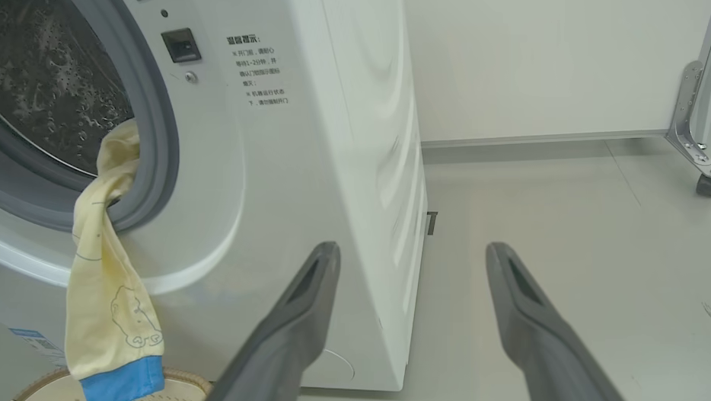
Operator: Estimate how far from the lens the point at (x=413, y=118) is. In inches, please.
Robot: Close to 24.7 in.
Operator: Of the point at (x=588, y=231) and the point at (x=434, y=71), which sits deeper in the scene?
Robot: That's the point at (x=434, y=71).
Operator: Between the point at (x=434, y=71) and the point at (x=20, y=51), how far is it in inches?
Robot: The distance is about 25.4 in.
Operator: How far back from the lens is the point at (x=378, y=53) in inches?
Robot: I'd estimate 15.8 in.
